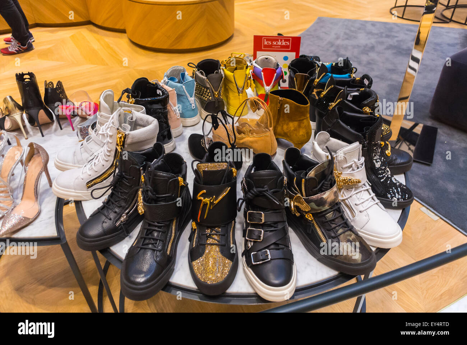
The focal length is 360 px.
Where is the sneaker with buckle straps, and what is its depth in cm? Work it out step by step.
Location: (266, 231)
Edge pixels: (258, 153), (273, 300)
Size in the image = √((273 - 258)² + (300 - 153)²) = 148 px
True size ≈ 25.6 cm
Distance = focal length · true size / size in the image = 360 · 25.6 / 148 = 62.3 cm
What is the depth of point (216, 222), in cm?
63.5
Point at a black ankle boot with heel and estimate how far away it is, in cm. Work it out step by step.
Location: (34, 101)
Edge pixels: (20, 73), (43, 135)
Size in the image = √((43 - 20)² + (135 - 73)²) = 66 px
True size ≈ 18.1 cm
Distance = focal length · true size / size in the image = 360 · 18.1 / 66 = 98.7 cm
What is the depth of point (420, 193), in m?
1.196
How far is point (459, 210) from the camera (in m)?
1.125
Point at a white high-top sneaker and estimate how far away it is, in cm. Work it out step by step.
Location: (357, 192)
Edge pixels: (322, 132), (389, 247)
Size in the image = √((389 - 322)² + (247 - 132)²) = 133 px
True size ≈ 24.9 cm
Distance = focal length · true size / size in the image = 360 · 24.9 / 133 = 67.4 cm
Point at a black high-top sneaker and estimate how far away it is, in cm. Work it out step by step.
Location: (213, 223)
Edge pixels: (212, 294), (216, 141)
Size in the image = √((216 - 212)² + (294 - 141)²) = 153 px
True size ≈ 26.8 cm
Distance = focal length · true size / size in the image = 360 · 26.8 / 153 = 63.1 cm
